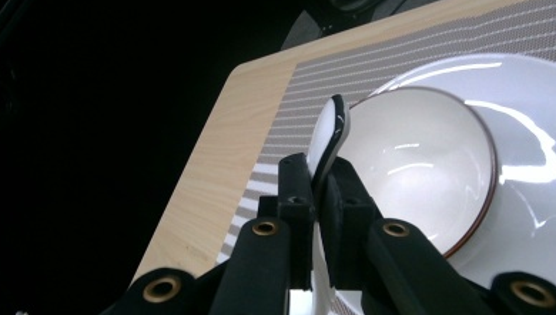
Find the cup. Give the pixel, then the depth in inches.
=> (414, 161), 8.3 inches
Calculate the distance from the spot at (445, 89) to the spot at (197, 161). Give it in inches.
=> 15.0 inches
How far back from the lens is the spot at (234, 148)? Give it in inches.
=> I'd say 17.4 inches.
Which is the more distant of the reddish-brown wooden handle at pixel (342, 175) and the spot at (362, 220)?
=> I can't find the reddish-brown wooden handle in this picture.
